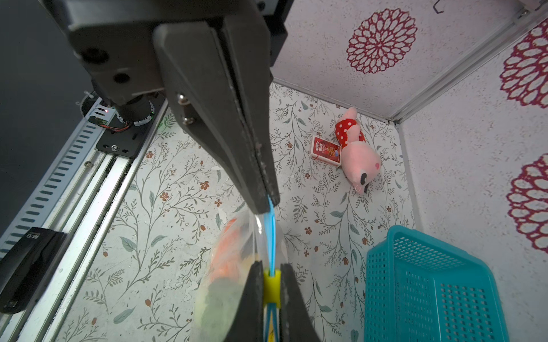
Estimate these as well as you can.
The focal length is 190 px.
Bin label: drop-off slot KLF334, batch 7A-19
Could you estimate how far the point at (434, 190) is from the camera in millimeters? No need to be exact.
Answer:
550
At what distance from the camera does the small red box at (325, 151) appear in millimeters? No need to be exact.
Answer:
517
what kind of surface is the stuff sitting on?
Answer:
It's all on a light surface printed with a floral vine pattern.
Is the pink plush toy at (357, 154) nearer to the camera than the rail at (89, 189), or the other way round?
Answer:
rail
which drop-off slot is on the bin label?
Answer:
The drop-off slot is KLF334.
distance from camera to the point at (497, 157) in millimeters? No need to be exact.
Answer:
438
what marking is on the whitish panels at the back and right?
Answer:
dark red round flower-like motifs
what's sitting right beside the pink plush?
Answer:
a small red box
